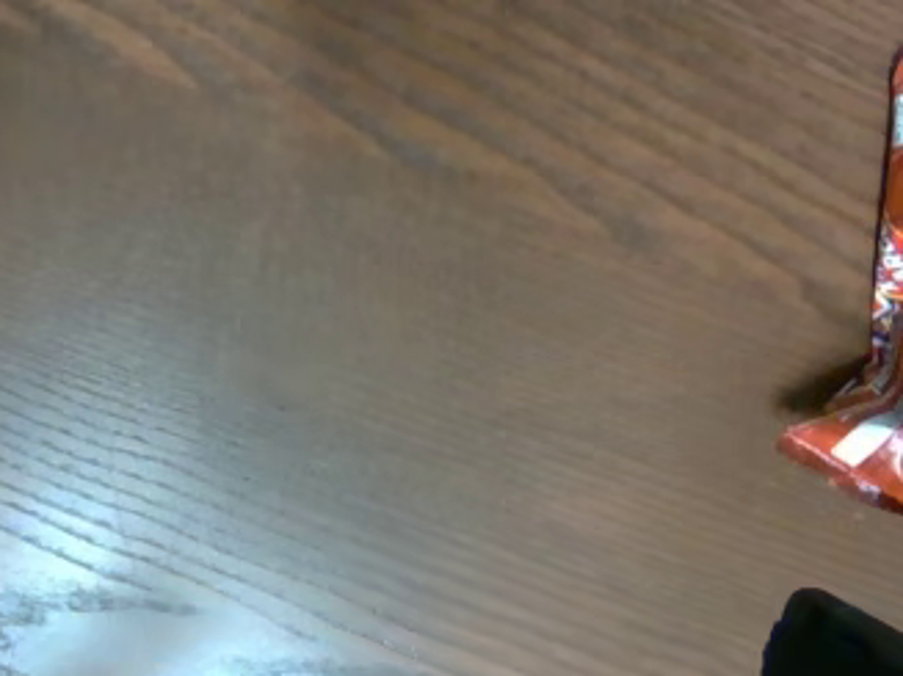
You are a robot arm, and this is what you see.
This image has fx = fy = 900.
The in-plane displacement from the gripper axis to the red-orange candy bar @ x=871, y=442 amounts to 19.2 centimetres to the right and 10.7 centimetres down.
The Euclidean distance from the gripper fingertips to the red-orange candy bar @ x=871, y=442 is 29.5 centimetres.
